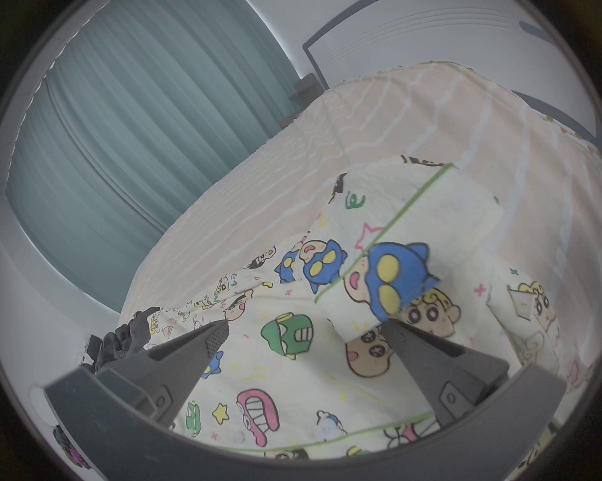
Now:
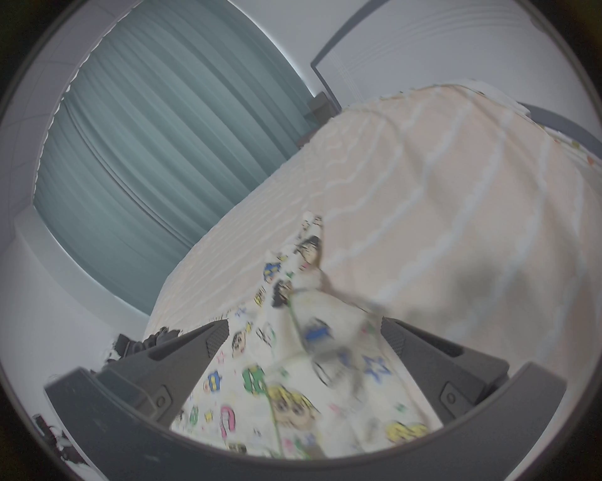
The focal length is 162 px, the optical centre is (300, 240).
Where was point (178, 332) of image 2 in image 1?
[156, 309]
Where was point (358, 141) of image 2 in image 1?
[364, 101]
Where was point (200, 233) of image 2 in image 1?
[175, 215]
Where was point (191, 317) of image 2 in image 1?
[173, 290]
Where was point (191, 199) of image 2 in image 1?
[166, 179]
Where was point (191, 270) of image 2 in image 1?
[169, 249]
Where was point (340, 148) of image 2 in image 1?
[343, 108]
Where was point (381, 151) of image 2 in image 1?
[390, 105]
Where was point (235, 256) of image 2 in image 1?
[229, 214]
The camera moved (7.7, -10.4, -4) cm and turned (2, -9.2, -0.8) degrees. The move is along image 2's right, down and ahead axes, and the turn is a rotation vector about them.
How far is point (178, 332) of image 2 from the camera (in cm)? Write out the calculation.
Same point in image 1: (156, 309)
Lens distortion: too large to triangulate
Depth: about 37.4 cm
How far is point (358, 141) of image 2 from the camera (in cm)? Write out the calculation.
Same point in image 1: (364, 101)
Lens distortion: too large to triangulate
Depth: about 33.6 cm
